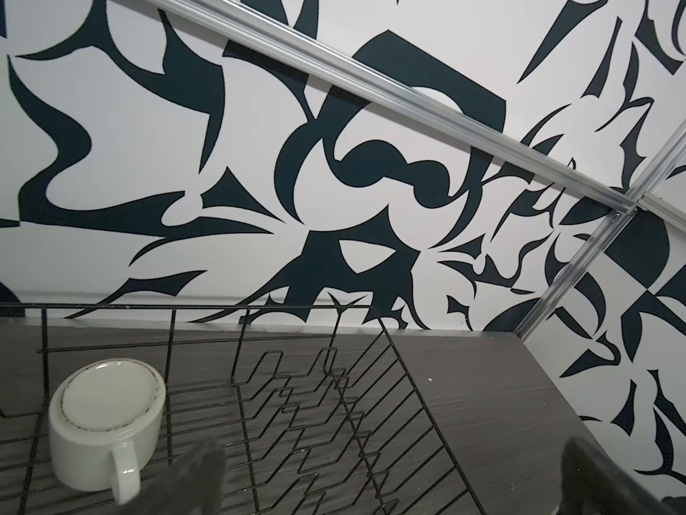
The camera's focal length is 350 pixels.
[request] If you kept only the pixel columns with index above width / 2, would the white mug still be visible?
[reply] no
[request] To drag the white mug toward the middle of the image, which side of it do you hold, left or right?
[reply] right
